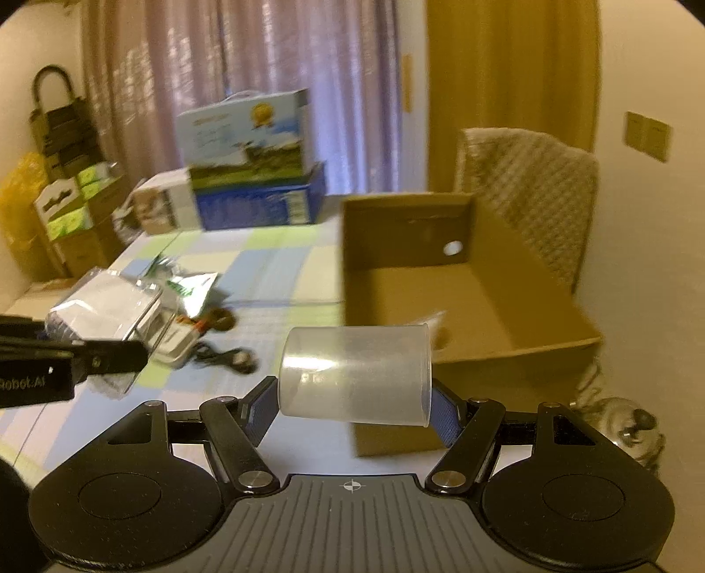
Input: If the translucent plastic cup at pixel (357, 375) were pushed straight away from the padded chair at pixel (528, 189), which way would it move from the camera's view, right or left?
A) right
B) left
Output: B
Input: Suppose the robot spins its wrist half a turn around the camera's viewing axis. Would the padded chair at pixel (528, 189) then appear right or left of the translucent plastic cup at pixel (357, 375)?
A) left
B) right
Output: A
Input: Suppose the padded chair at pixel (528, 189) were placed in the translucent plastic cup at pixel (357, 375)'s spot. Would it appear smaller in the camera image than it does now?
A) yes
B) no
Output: B
